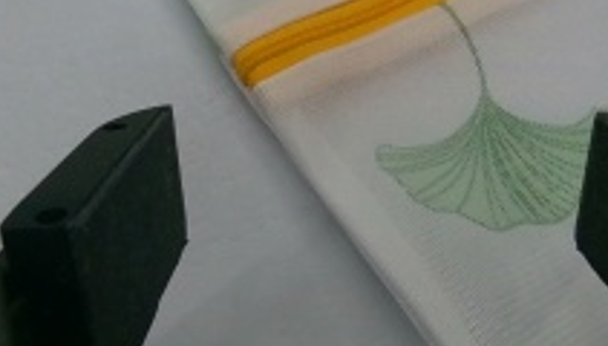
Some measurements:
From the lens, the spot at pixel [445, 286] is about 0.15 m away.
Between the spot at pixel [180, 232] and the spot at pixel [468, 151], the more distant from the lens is the spot at pixel [468, 151].
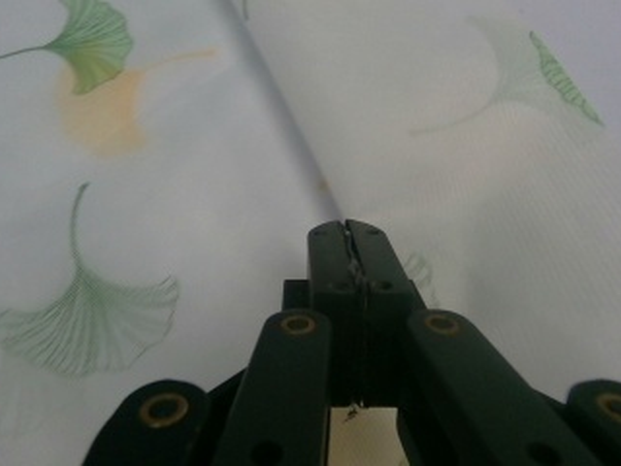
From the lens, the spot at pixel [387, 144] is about 0.15 m away.
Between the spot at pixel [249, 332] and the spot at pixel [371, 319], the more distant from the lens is the spot at pixel [249, 332].
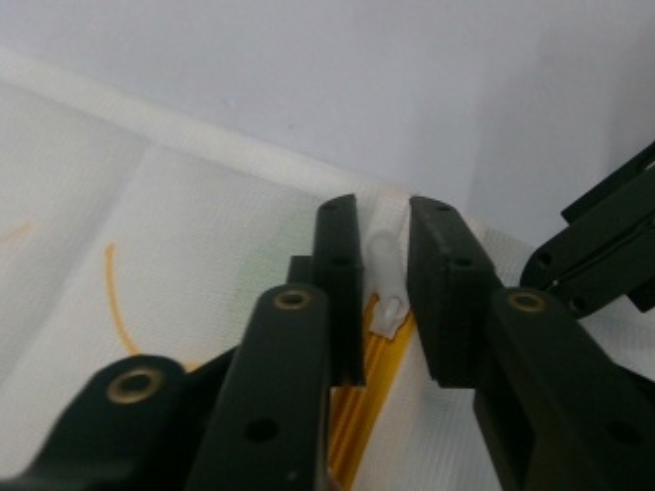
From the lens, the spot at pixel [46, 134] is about 0.12 m away.
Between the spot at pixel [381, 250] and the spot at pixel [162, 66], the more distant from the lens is the spot at pixel [162, 66].
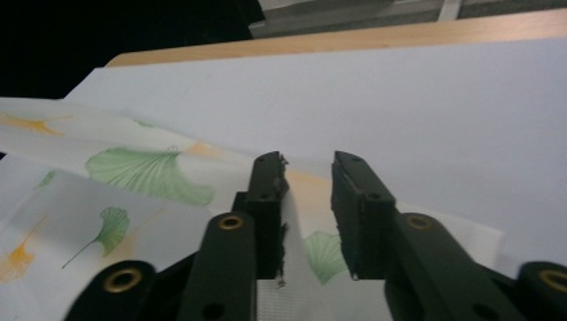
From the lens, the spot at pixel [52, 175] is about 0.32 m away.
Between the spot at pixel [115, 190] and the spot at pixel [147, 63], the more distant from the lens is the spot at pixel [147, 63].
